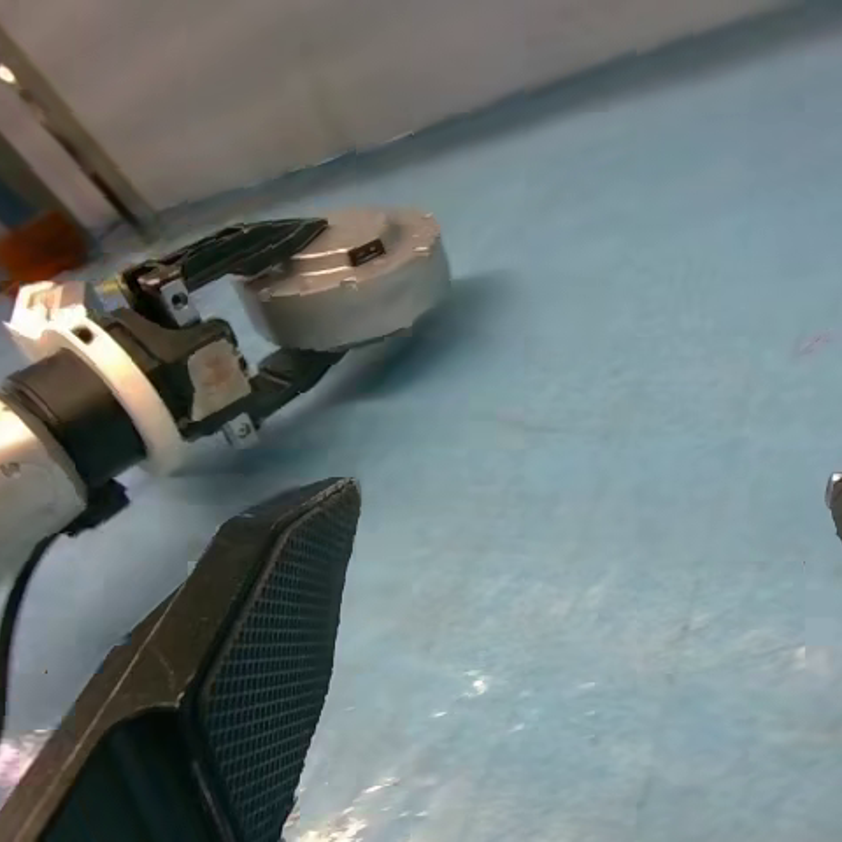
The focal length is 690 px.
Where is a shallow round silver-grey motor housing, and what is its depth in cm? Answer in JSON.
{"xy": [374, 271], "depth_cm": 30.1}
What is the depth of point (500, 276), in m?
0.39
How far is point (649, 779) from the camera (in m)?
0.17
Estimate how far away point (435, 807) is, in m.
0.18
